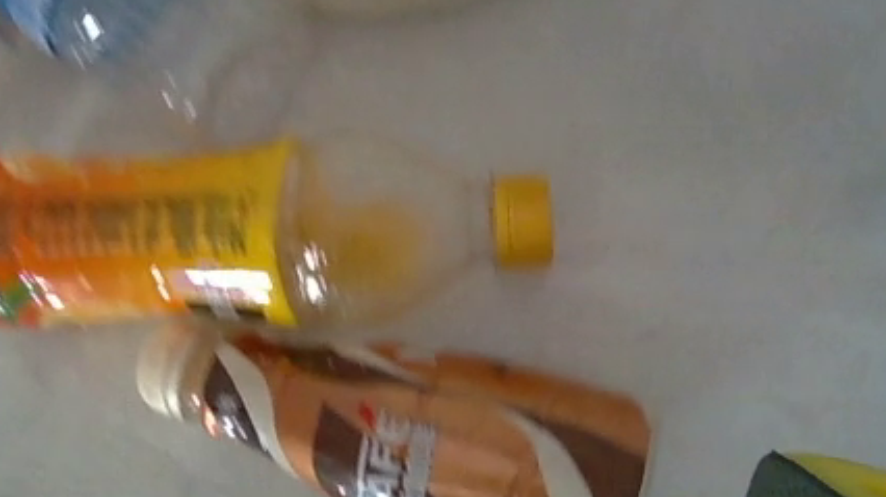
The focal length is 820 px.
Quick question, how long is the yellow cap at <523, 200>? Give it in centimetres. Just the number.
Answer:
2.8
Find the true width of the yellow cap at <523, 200>. Give it in centimetres. Just the number.
Answer:
1.7
What's the depth of the yellow cap at <523, 200> in this frame? Give it in centimetres. Just the number.
Answer:
24.8
i need the depth for the brown bottle at <425, 446>
Give it in centimetres. Just the number.
Answer:
22.5
